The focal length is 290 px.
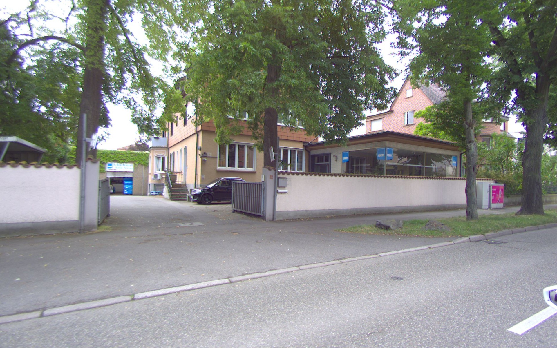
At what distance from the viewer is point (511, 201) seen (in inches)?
832

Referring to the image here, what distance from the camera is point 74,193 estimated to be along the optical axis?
7.56 meters

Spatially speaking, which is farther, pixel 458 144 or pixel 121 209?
pixel 121 209

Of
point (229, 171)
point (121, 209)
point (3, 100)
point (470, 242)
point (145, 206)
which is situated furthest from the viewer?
point (229, 171)

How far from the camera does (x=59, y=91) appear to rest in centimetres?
1047

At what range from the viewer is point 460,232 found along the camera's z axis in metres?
8.43

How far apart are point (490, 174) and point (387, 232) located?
16.2 meters

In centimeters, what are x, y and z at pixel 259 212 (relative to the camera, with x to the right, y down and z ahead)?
(-78, 130, 1067)

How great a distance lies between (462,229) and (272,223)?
586cm

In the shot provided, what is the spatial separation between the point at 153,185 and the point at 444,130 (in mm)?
27428

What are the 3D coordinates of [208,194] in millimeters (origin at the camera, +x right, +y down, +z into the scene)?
(-4228, 1037, 16699)

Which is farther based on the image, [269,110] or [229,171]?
[229,171]

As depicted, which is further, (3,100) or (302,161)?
(302,161)

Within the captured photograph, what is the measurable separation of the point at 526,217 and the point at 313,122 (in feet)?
30.6

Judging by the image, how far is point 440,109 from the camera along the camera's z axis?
37.3 ft

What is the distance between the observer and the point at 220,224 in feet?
29.3

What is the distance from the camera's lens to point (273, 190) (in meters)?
10.5

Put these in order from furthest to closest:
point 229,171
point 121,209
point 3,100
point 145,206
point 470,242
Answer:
point 229,171 > point 145,206 > point 121,209 > point 3,100 > point 470,242

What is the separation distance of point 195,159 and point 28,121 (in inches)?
372

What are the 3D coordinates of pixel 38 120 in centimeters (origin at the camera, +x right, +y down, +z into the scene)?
(-1014, -225, 1195)

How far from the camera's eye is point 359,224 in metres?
9.52

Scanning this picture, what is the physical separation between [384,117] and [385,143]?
63.0 feet

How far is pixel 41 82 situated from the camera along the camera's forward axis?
29.7 ft
